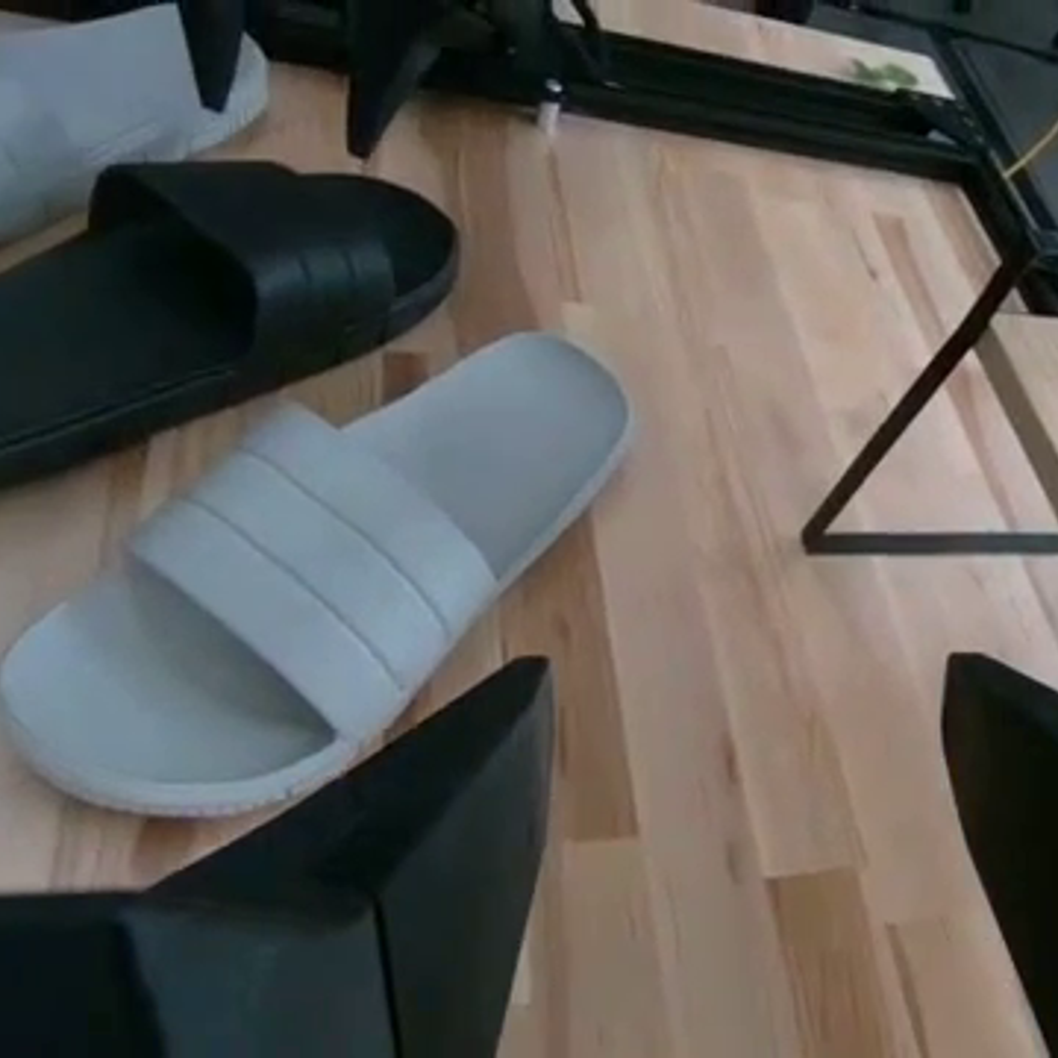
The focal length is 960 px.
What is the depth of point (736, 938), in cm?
32.8
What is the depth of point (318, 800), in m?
0.070
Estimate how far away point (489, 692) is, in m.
0.095
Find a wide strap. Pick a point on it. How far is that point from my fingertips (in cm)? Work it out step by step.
Where the fingertips would meet: pixel (764, 695), depth ≈ 10.9 cm
Wide strap: pixel (304, 545), depth ≈ 29.8 cm
Forward = object depth − fingertip depth = 29.8 − 10.9 = 18.9 cm
Right of the fingertips ≈ -12.6 cm
Down from the fingertips ≈ -1.5 cm
Total distance = √(forward² + right² + down²) = √(18.9² + (-12.6)² + (-1.5)²) = 22.8 cm
